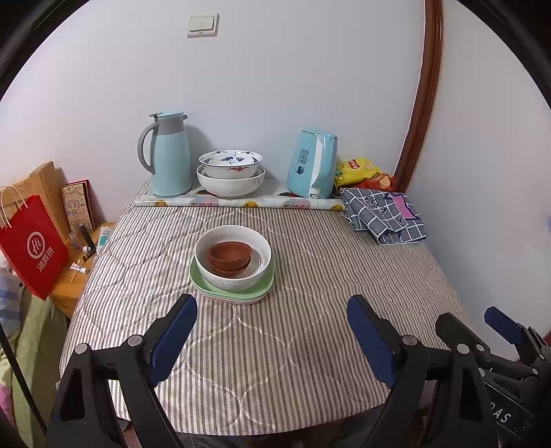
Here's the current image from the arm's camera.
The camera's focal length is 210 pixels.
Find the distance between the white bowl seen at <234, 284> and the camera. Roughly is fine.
30 cm
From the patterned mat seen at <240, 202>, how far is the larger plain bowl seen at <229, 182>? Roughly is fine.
6 cm
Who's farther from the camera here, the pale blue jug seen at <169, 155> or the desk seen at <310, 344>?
the pale blue jug
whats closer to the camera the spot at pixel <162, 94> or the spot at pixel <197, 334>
the spot at pixel <197, 334>
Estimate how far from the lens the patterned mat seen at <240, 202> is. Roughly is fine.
55 cm
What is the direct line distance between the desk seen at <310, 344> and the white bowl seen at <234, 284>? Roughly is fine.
15 cm
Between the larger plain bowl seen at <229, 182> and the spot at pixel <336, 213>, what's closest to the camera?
the larger plain bowl seen at <229, 182>
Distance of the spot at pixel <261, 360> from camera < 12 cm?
no
